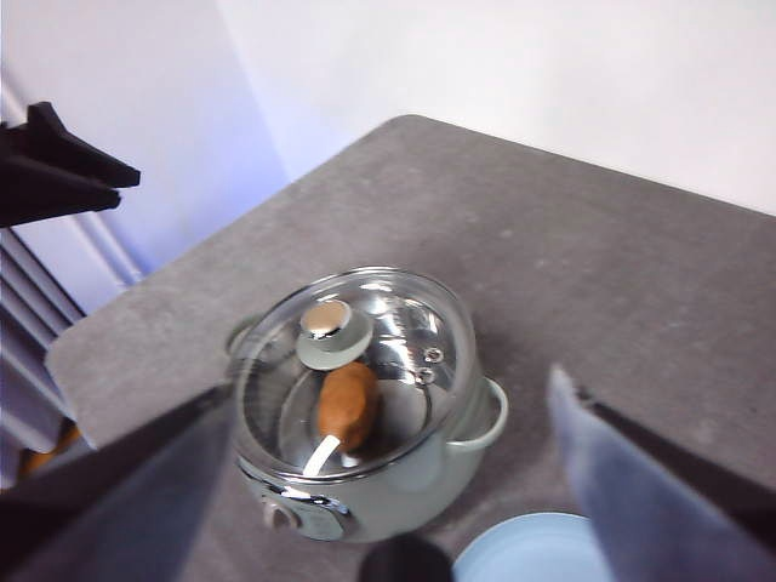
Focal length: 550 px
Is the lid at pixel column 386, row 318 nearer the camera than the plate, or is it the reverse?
The plate.
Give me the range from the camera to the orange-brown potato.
50.8 cm.
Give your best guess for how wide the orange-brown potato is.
5.5 cm.
